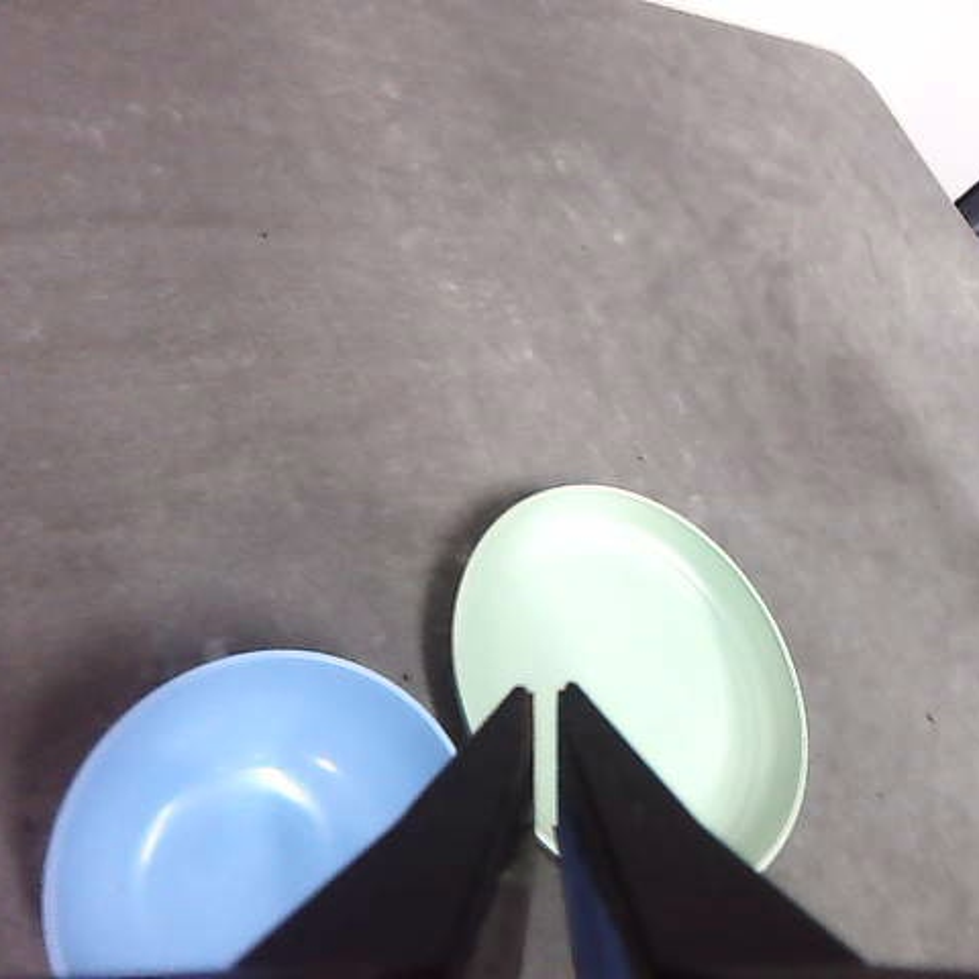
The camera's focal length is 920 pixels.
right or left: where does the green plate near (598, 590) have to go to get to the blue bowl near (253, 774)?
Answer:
Left.
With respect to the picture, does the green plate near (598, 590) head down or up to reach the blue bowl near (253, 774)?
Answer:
Down.
